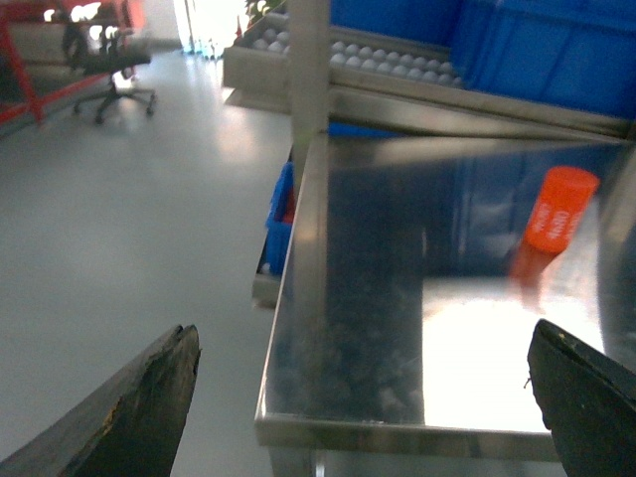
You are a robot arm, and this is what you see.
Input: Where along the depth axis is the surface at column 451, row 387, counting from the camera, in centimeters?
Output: 29.8 cm from the camera.
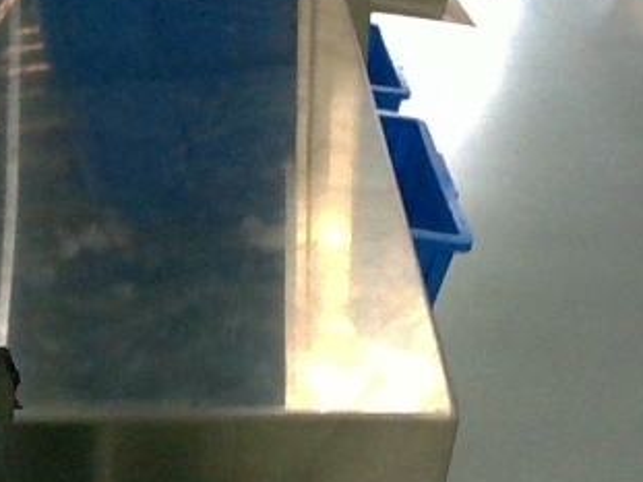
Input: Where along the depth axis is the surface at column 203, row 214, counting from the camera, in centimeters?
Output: 32.7 cm from the camera.
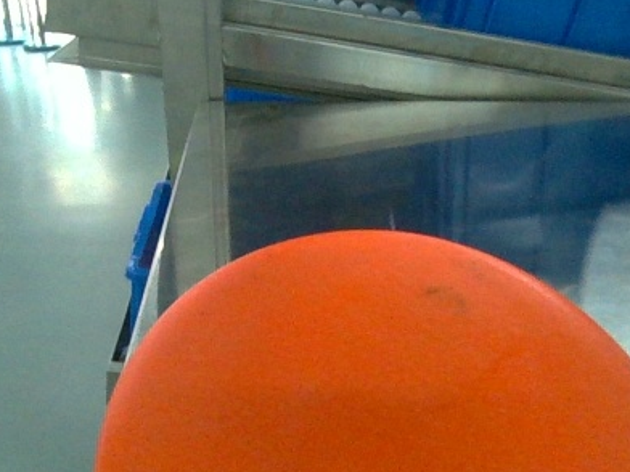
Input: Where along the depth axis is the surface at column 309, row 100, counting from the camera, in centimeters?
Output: 75.8 cm from the camera.
